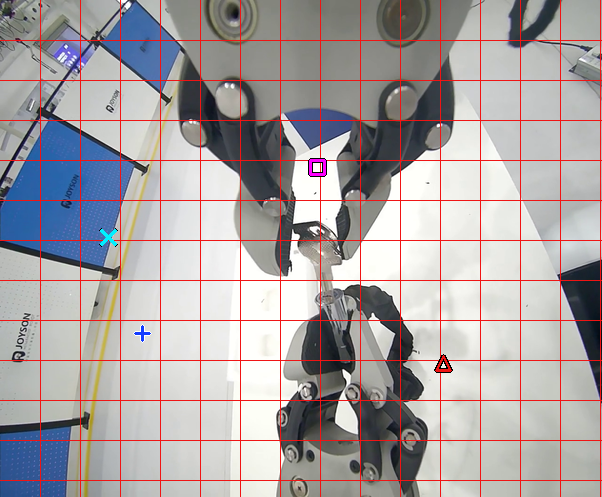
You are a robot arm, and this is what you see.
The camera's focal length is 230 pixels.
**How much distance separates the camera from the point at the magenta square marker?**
It's roughly 23.1 inches from the lens.

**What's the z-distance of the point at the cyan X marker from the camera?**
About 94.7 inches from the camera.

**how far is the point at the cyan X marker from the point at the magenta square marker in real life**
Around 116.0 inches, point to point.

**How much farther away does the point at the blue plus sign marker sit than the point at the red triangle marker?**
Approximately 58.8 inches.

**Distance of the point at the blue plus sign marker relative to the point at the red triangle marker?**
Straight line: 89.3 inches.

